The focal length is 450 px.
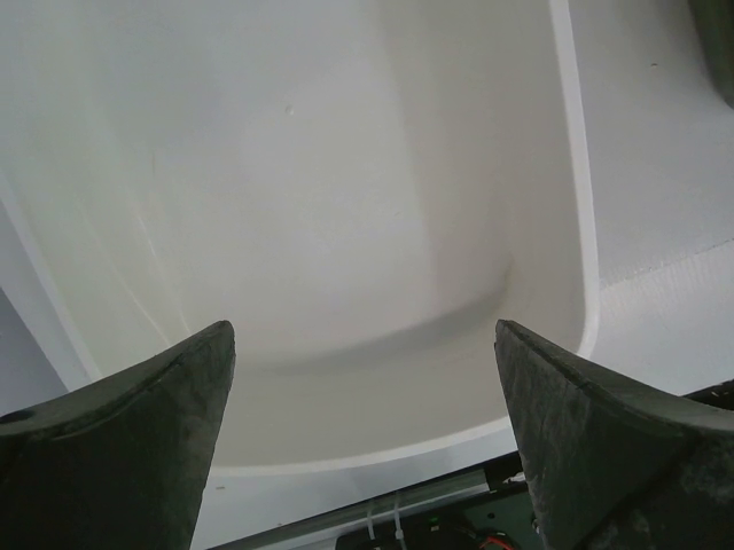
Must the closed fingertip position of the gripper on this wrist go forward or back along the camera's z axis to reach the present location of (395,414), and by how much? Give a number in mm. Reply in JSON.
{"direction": "forward", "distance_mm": 171}

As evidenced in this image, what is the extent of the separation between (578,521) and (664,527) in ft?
0.086

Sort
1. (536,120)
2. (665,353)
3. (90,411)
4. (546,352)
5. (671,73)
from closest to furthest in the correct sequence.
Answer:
(90,411) < (546,352) < (536,120) < (671,73) < (665,353)

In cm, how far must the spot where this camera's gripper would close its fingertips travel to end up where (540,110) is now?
18.6

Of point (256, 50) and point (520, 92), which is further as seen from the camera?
point (256, 50)

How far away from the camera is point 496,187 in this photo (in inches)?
12.81

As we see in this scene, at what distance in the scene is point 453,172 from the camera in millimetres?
326

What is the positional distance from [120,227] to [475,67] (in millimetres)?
288

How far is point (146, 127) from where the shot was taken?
1.105 ft

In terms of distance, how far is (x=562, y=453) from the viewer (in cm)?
9.8

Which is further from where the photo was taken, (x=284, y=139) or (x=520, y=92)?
(x=284, y=139)

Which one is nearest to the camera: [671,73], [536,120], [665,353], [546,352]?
[546,352]

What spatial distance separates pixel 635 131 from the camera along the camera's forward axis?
0.309 metres

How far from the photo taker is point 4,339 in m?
0.399

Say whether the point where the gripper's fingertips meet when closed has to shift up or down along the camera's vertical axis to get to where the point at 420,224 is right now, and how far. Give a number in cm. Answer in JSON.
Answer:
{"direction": "up", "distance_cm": 5.8}

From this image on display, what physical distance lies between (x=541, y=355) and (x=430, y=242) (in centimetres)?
23.7

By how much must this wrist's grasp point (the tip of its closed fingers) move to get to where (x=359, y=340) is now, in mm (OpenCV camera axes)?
(-7, 35, 218)

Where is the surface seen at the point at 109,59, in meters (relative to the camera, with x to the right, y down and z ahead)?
(-0.193, -0.160, 0.326)

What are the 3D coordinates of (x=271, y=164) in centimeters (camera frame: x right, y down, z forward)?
(-7.5, -8.4, 33.6)

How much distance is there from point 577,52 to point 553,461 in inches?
11.53

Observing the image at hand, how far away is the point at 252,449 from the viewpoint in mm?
316

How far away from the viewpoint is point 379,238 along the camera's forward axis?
1.129 feet

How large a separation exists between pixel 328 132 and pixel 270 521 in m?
0.363

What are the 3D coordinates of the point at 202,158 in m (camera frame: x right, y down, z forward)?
(-0.128, -0.089, 0.339)

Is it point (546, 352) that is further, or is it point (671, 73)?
point (671, 73)

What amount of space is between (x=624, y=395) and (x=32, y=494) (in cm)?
9.7

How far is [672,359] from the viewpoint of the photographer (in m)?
0.349
